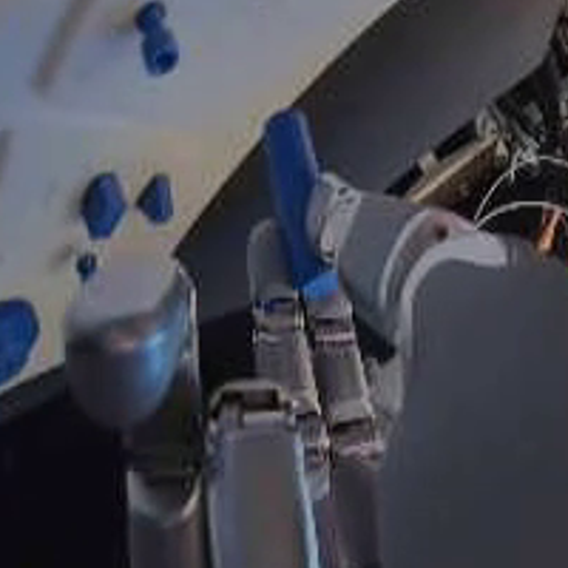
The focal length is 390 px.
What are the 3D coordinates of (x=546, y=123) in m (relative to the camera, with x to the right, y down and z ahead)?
(0.536, -0.304, 0.667)

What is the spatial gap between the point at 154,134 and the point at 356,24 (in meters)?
0.127

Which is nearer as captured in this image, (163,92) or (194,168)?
(163,92)

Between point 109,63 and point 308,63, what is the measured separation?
126 mm

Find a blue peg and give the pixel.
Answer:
(288, 186)

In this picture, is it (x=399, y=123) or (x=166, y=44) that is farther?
(x=399, y=123)

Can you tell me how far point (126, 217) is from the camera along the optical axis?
0.232 metres

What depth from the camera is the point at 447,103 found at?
16.99 inches

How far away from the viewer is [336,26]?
0.211 m

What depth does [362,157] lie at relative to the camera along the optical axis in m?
0.425

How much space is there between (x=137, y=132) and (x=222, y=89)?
4.7 centimetres

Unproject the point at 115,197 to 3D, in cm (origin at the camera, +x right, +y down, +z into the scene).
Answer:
(-8.5, -3.5, 18.8)

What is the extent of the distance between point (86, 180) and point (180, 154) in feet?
0.190

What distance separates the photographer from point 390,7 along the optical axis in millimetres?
220

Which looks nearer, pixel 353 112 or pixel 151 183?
pixel 151 183

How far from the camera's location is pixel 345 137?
36.0 cm

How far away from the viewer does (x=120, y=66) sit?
0.147m

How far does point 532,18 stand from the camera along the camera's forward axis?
1.078 ft
